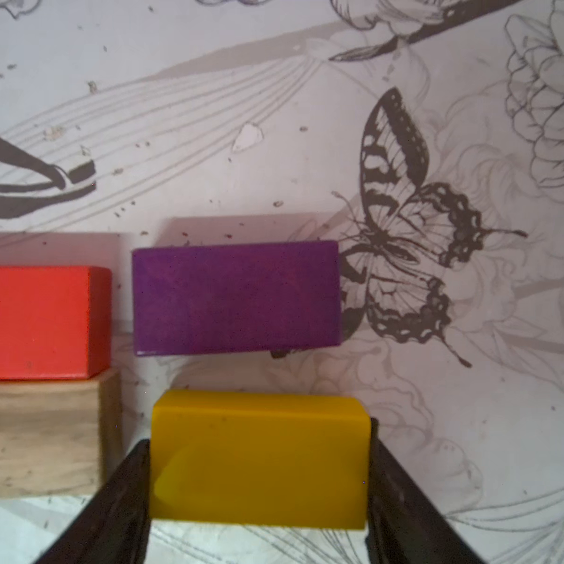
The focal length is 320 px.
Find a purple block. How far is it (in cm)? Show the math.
Position in the image: (234, 298)
Edge pixels: (133, 302), (339, 294)
Size in pixels = √((339 − 133)² + (302 − 294)²) = 206 px
Actual size ≈ 5.8 cm
Distance from the camera = focal length × actual size ÷ size in pixels = 320 × 5.8 ÷ 206 = 9.0 cm
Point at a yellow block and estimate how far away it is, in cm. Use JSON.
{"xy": [256, 459], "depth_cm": 8.8}
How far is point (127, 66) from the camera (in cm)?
10.5
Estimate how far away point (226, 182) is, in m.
0.105
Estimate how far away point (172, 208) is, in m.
0.105
